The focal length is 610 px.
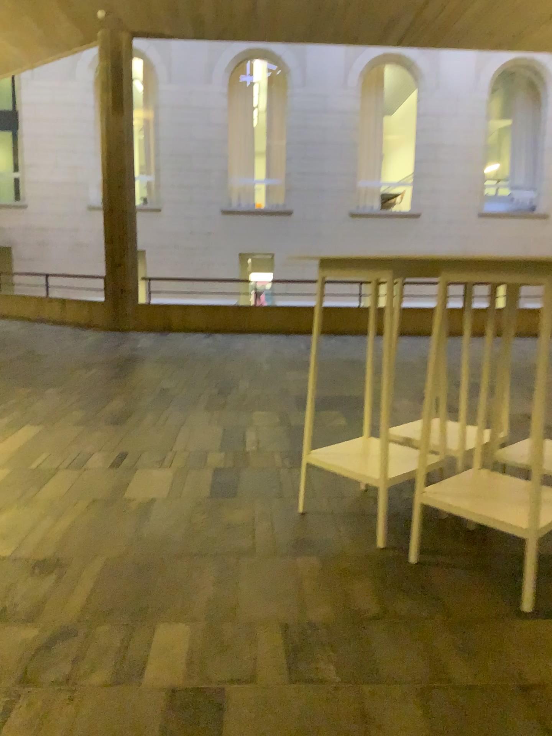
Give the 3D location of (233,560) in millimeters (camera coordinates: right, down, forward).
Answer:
(-164, 786, 2387)

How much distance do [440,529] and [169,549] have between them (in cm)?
117

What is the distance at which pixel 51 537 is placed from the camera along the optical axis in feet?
8.41

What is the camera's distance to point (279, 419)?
448 cm

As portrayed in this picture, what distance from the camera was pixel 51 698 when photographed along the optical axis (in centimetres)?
161

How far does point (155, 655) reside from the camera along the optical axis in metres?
1.79

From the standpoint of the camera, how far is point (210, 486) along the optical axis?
3.19 meters

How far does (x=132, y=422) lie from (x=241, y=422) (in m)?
0.79

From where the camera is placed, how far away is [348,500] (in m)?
3.02

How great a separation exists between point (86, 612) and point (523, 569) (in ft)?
4.74

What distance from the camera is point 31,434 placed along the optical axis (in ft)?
13.3

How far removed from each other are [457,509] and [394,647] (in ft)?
1.96

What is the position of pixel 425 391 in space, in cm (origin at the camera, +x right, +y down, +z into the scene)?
(58, 12, 233)

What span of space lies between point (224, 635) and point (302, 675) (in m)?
0.29

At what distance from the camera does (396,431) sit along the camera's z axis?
297cm

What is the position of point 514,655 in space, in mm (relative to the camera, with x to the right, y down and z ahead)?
(719, 886, 1827)

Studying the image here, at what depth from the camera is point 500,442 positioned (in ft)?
9.04

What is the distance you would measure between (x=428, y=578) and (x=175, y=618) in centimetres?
94
